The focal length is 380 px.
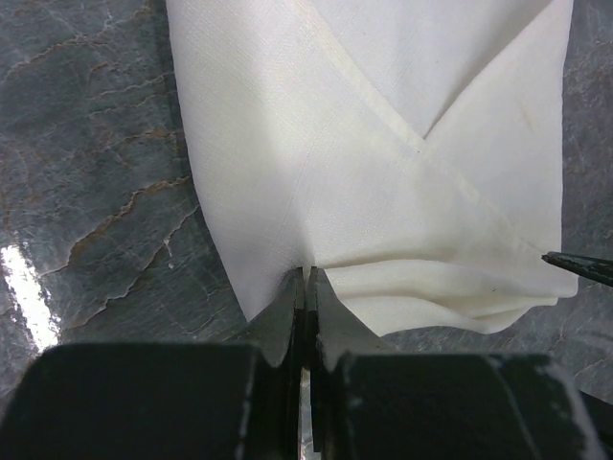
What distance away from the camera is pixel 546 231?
0.820 ft

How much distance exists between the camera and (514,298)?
231 millimetres

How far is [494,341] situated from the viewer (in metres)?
0.251

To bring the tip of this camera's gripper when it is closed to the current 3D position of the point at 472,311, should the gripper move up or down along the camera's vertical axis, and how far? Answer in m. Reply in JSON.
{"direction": "down", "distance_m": 0.028}

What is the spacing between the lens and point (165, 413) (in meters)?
0.031

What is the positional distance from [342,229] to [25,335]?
0.127 m

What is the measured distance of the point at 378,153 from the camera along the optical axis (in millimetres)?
186

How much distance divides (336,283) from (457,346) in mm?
112

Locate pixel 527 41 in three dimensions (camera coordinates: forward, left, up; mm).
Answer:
(222, -129, 114)

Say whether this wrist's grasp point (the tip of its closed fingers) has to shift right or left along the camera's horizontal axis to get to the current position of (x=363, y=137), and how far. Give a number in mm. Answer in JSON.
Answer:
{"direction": "right", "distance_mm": 27}

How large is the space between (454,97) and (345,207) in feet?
0.317

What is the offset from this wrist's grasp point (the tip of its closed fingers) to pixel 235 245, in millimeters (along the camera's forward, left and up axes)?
(7, 30, 13)

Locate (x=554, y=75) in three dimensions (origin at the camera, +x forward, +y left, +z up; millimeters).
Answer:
(236, -154, 100)

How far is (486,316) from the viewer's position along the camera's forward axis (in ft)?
0.737

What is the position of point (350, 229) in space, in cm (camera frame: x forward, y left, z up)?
(17.8, -1.8, 0.1)

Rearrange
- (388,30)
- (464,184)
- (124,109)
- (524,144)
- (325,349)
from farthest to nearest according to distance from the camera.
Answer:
(524,144)
(464,184)
(388,30)
(124,109)
(325,349)

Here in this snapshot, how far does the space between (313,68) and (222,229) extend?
3.26 inches

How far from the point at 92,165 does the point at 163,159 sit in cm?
2.4

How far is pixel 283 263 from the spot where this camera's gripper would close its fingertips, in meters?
0.016

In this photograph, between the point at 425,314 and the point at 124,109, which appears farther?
the point at 425,314

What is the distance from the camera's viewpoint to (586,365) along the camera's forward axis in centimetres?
31.8

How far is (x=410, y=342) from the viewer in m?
0.211

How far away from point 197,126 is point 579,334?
338mm

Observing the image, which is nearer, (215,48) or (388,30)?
(215,48)

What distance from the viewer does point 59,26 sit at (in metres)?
0.123

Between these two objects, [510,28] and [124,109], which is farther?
[510,28]

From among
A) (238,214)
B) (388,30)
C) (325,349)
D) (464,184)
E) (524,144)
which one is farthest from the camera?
(524,144)
